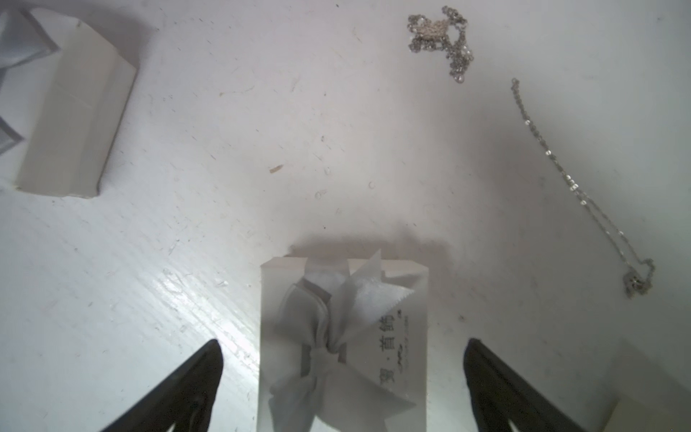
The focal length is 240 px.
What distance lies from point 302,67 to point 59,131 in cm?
11.8

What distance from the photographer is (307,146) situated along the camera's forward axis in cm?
14.2

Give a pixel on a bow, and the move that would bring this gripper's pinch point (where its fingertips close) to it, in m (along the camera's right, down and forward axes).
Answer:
[303, 315], offset (-0.017, -0.011, 0.007)

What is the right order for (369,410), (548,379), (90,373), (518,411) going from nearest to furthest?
(518,411), (369,410), (90,373), (548,379)

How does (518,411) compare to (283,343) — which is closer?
(518,411)

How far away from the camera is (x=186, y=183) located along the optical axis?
13.5 centimetres

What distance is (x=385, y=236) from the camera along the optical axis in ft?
0.472

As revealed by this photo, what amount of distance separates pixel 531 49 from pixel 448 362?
0.193 metres

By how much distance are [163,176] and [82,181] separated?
0.034 metres

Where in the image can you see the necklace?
[437, 29]

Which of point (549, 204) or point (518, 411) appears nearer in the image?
point (518, 411)

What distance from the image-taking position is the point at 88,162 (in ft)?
0.401

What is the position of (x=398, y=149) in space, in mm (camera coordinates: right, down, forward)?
(34, -36, 147)

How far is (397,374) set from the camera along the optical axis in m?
0.106

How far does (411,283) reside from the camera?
108 mm

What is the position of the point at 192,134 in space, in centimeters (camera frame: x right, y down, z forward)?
(-8.5, -4.1, 13.7)

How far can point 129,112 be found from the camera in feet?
0.442

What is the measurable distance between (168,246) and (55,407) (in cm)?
9.3

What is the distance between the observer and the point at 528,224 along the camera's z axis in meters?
0.152
